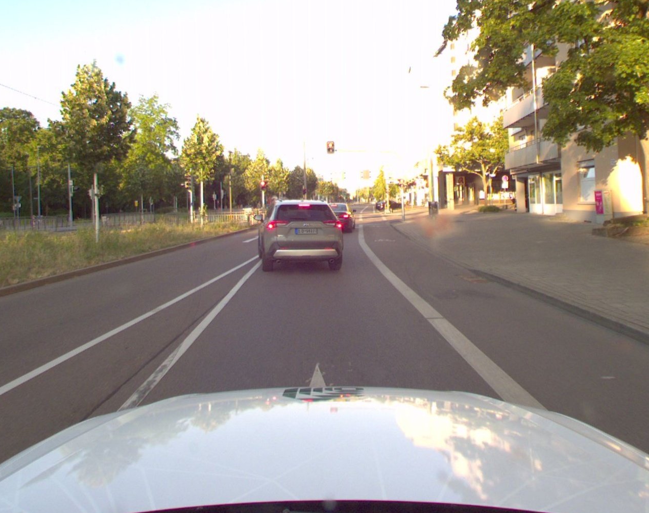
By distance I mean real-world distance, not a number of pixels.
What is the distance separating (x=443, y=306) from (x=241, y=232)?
18986mm

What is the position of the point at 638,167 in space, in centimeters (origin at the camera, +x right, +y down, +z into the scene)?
(1149, -325, 1810)

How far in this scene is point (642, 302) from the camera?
684cm

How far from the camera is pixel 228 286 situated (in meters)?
9.50

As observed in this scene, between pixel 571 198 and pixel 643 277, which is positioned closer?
pixel 643 277

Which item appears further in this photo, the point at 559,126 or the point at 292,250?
the point at 559,126

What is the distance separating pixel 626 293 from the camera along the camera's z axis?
7445mm

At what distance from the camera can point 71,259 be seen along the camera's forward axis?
12253 millimetres

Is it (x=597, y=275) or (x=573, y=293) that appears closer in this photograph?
(x=573, y=293)

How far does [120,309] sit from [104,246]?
809 centimetres

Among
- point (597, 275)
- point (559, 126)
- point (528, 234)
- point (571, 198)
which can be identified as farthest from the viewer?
point (571, 198)

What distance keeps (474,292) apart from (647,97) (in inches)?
429

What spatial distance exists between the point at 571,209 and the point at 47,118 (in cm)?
2182

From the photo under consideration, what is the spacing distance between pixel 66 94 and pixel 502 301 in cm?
1408

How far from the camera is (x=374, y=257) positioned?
46.8 ft

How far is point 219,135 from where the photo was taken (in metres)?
25.9

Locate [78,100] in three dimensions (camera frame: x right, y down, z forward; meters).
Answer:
(-7.66, -4.78, 14.85)

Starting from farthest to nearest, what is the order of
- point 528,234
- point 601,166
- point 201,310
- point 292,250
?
point 601,166 → point 528,234 → point 292,250 → point 201,310

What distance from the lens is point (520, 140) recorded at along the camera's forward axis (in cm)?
3472

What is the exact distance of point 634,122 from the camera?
48.6 feet

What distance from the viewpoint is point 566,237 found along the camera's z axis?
1588cm

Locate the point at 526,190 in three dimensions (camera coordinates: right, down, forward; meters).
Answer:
(14.91, -4.92, 36.68)

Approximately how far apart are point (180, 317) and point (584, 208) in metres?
20.1
